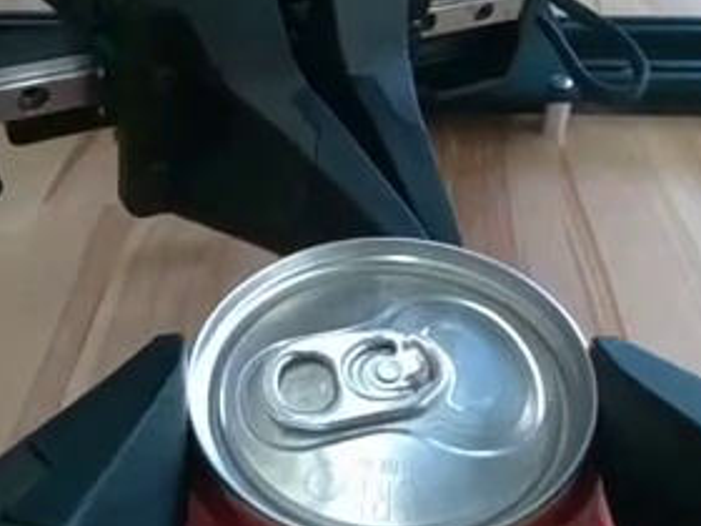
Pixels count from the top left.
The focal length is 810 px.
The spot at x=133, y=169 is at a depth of 16.8cm.
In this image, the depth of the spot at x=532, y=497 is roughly 8.9cm.
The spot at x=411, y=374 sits 10.0cm from the camera.
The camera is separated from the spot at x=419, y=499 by 8.9cm.
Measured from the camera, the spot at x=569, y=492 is 9.2cm away.
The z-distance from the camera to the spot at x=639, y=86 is 37.5cm.
